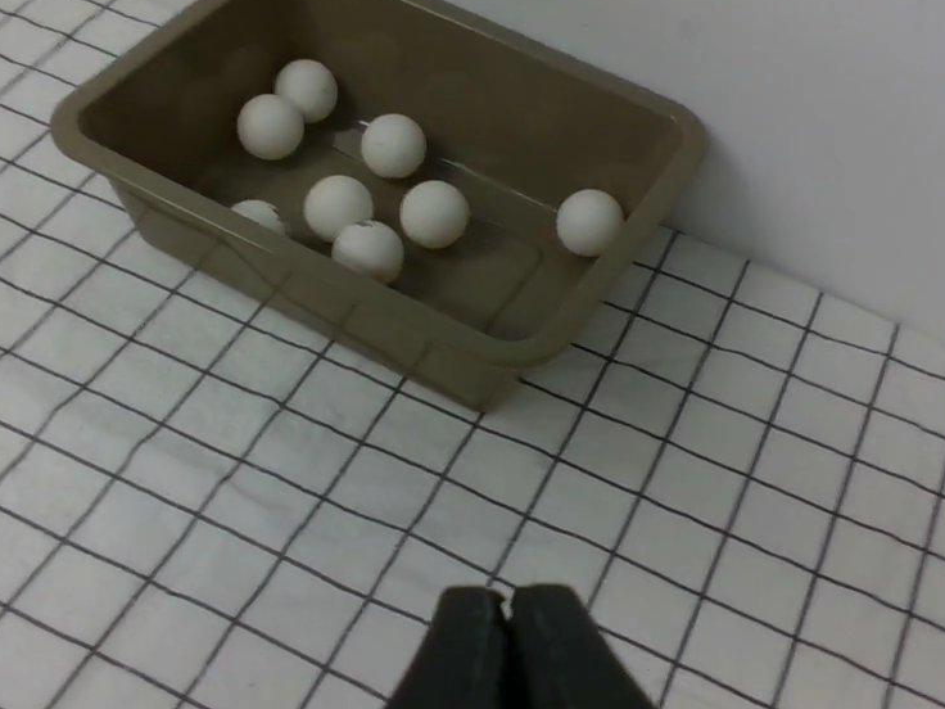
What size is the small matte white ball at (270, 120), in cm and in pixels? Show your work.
Real size ≈ 3.6 cm
Opposite edges: (270, 94), (270, 159)
Size in the image = 159 - 94 = 65 px
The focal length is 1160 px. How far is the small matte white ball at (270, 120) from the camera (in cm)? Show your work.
Distance = focal length · real size / size in the image = 1160 · 3.6 / 65 = 64.2 cm
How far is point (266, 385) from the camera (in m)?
0.62
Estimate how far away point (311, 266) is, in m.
0.53
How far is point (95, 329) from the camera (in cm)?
61.3
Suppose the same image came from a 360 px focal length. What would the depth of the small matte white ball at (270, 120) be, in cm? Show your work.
Distance = focal length · real size / size in the image = 360 · 3.6 / 65 = 19.9 cm
